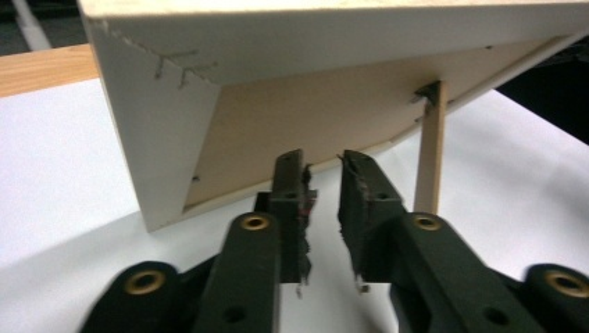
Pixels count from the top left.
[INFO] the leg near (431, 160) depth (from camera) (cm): 16.9
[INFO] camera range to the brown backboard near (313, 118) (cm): 15.5
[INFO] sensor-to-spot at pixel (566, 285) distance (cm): 5.6
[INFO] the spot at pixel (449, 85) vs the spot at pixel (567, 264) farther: spot at pixel (567, 264)
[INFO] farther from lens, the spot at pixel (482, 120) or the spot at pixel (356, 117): spot at pixel (482, 120)
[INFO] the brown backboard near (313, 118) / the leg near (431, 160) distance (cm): 7.2
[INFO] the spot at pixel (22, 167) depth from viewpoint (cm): 22.1
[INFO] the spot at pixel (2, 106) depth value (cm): 25.3
